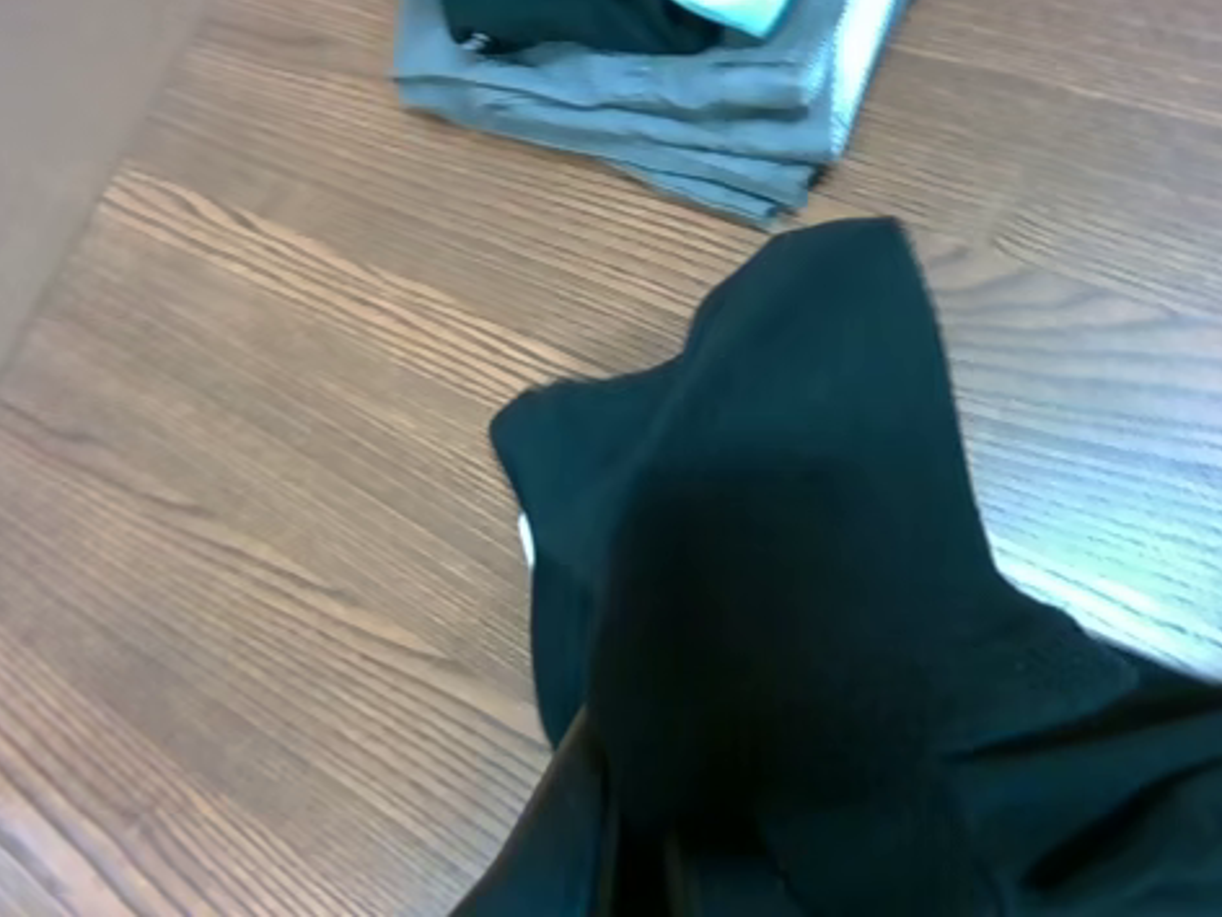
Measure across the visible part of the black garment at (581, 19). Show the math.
Real size ≈ 12.1 cm
Edges: (446, 19), (702, 19)
Apparent size = 702 - 446 = 256 px
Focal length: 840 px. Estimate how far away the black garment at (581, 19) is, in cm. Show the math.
Distance from the camera = focal length · real size / apparent size = 840 · 12.1 / 256 = 39.7 cm
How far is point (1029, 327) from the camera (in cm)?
37.8
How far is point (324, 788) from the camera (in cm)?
41.5
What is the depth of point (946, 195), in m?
0.400
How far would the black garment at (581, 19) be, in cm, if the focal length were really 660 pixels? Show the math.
Distance from the camera = focal length · real size / apparent size = 660 · 12.1 / 256 = 31.2 cm
